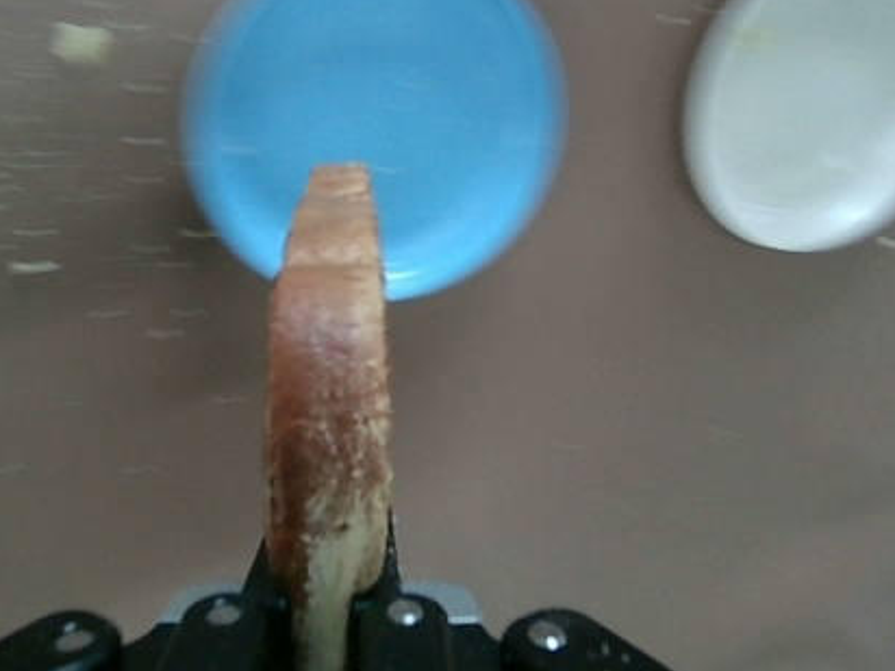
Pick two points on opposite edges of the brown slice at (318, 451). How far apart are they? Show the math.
Real size ≈ 1.8 cm
Endpoints: (266, 451), (385, 451)
Size in pixels = 385 − 266 = 119 px
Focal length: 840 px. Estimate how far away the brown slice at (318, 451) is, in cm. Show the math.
Distance from the camera = focal length × real size ÷ size in pixels = 840 × 1.8 ÷ 119 = 12.7 cm
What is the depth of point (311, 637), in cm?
12.4
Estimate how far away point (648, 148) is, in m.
0.527
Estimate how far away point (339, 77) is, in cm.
45.1
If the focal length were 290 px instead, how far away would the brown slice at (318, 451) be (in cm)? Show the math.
Distance from the camera = focal length × real size ÷ size in pixels = 290 × 1.8 ÷ 119 = 4.4 cm
